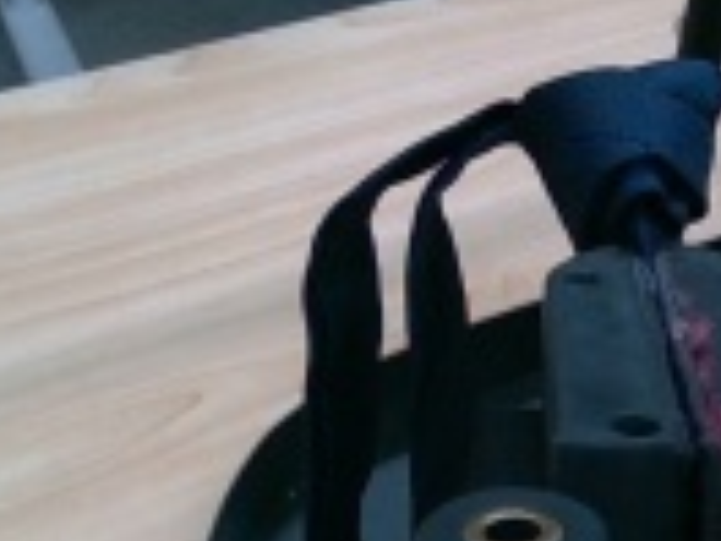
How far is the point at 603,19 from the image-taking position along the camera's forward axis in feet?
1.644

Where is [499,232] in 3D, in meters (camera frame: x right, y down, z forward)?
(0.048, -0.013, 0.400)

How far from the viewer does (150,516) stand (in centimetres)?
31.7

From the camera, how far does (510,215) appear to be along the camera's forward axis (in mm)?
406

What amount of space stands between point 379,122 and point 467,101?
0.120 ft

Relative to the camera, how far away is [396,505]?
312 millimetres

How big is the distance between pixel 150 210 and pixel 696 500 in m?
0.345

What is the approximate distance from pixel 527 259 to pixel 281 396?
9.6 centimetres

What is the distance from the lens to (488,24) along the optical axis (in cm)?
49.8

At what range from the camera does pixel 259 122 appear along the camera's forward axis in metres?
0.445

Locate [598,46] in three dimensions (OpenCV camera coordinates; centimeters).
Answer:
(10.0, -9.3, 48.7)

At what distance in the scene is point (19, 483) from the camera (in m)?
0.325

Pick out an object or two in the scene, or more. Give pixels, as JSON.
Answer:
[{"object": "dark blue knotted strap", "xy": [614, 144]}]

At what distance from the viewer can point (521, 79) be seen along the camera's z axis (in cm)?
46.8

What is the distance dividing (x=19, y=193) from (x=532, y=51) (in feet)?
0.671
